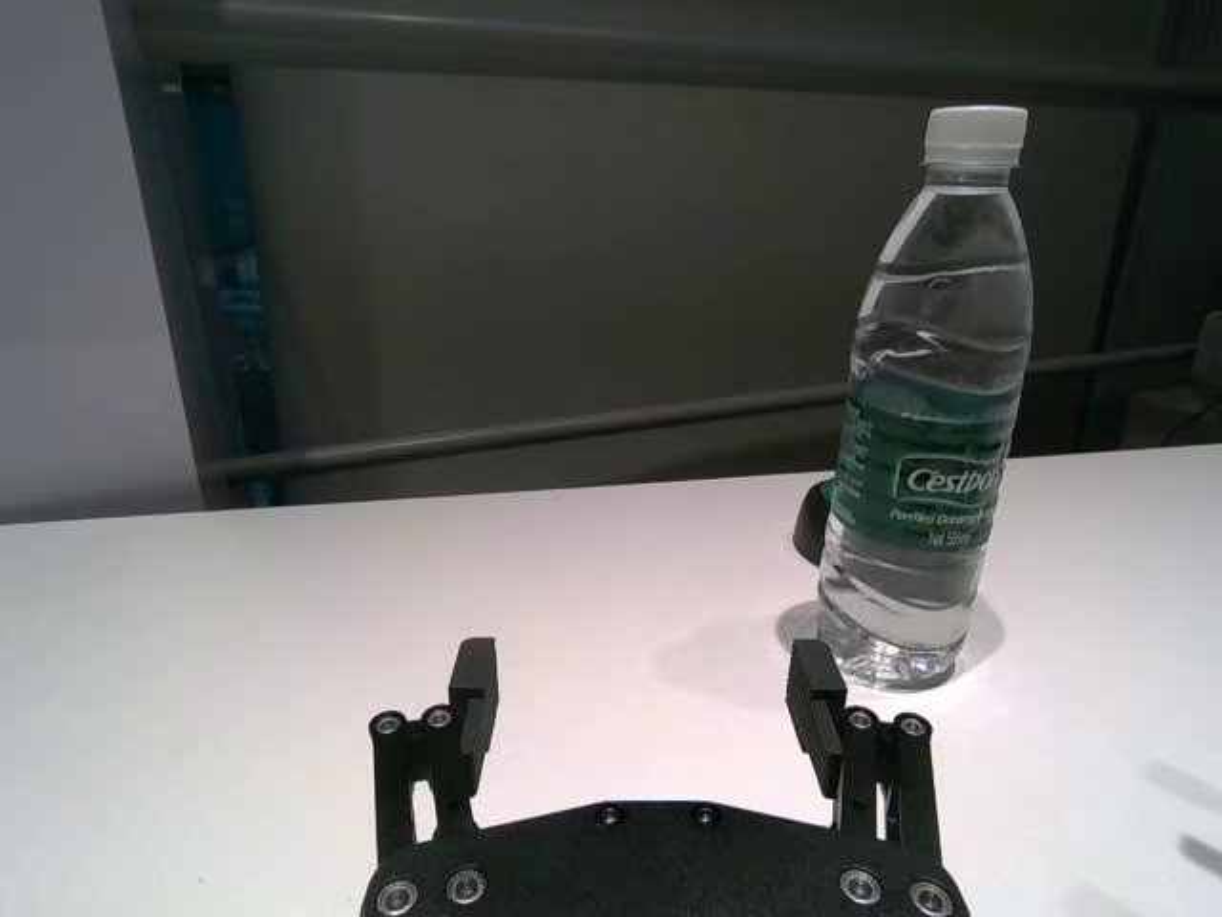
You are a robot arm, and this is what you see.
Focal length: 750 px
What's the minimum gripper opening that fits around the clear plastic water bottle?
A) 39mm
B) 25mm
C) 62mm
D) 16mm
C
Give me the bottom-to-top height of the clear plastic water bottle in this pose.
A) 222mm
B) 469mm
A
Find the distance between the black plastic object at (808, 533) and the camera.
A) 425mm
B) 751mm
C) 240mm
A
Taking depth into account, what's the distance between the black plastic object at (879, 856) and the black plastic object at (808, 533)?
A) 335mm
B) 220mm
A
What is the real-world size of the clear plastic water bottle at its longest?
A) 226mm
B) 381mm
A
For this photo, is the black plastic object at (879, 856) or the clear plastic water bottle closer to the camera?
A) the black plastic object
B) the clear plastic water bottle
A
